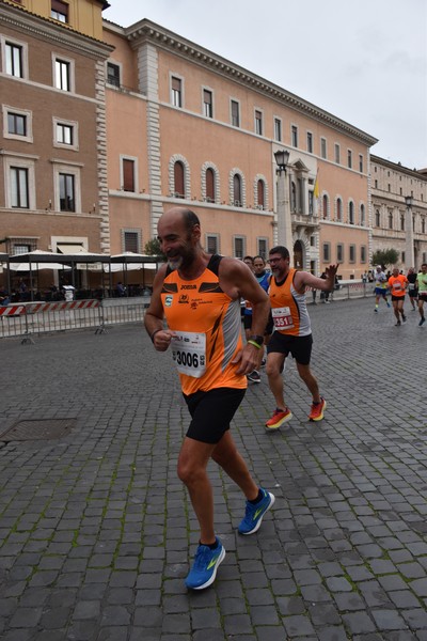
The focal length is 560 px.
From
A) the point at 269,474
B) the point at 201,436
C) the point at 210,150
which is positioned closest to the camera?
the point at 201,436

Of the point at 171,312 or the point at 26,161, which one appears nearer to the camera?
the point at 171,312

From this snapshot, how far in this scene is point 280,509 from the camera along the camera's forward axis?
3820 mm

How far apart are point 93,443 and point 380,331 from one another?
37.5 feet

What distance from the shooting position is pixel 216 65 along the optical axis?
3978 centimetres

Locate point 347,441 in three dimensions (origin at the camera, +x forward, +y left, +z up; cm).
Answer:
(527, -127, -115)

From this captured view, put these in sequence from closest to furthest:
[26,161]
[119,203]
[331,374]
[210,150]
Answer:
[331,374]
[26,161]
[119,203]
[210,150]

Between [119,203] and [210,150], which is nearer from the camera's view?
[119,203]

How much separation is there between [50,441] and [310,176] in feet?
166

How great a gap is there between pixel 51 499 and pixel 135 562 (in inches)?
46.5

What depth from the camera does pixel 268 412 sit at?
6551 mm

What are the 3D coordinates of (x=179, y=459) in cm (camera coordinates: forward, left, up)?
(293, 18, -73)

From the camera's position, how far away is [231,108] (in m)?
42.3

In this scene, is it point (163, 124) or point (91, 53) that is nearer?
point (91, 53)

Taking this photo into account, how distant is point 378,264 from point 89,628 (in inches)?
2543

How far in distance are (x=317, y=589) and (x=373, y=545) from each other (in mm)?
596

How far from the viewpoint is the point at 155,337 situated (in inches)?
125

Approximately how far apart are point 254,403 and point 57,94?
2706 centimetres

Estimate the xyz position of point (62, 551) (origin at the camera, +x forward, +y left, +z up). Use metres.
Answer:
(3.28, 0.89, -1.37)

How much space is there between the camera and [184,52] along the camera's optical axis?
122 ft

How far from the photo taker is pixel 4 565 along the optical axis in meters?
3.14

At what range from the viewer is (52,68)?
28969 mm

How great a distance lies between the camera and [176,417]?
21.2ft
